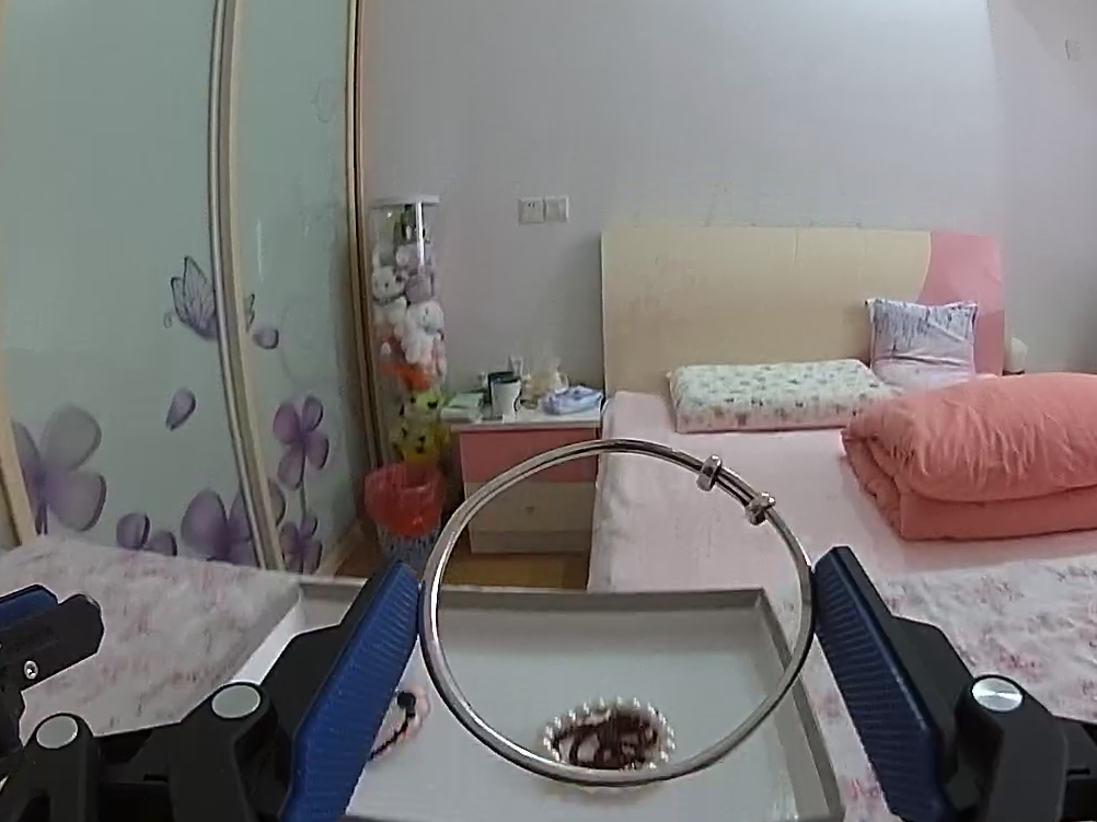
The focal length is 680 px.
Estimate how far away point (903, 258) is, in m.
2.243
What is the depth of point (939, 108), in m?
2.201
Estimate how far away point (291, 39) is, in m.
1.696
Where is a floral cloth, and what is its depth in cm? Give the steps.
Location: (713, 395)
Endpoints: (672, 400), (892, 391)
Size in the image = sqrt((892 - 672)^2 + (400 - 391)^2) = 220 px
True size: about 66.2 cm
Distance from the camera = focal length * true size / size in the image = 680 * 66.2 / 220 = 204.6 cm
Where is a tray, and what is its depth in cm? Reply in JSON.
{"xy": [439, 800], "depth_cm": 27.7}
